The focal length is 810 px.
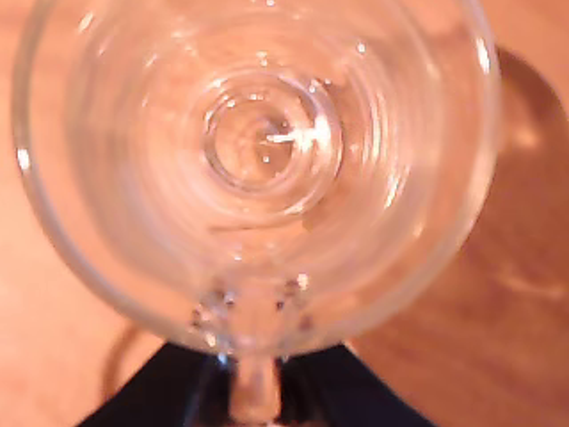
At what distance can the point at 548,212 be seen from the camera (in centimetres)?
24.0

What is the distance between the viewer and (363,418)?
0.308 ft

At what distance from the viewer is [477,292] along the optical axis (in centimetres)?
23.7

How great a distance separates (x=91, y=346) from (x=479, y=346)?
0.109 m

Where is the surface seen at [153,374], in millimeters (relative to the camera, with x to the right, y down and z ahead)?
(-17, 20, 104)

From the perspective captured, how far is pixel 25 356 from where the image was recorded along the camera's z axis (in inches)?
8.92

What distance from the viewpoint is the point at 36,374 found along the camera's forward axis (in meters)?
0.227

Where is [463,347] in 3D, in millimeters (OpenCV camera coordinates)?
(50, 38, 236)

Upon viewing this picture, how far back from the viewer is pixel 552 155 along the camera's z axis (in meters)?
0.242

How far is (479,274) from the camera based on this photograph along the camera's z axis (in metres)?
0.238

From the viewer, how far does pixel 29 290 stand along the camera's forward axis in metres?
0.228

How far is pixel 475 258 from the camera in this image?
238 mm

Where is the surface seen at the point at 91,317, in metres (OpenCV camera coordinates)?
(-0.054, 0.029, 0.229)
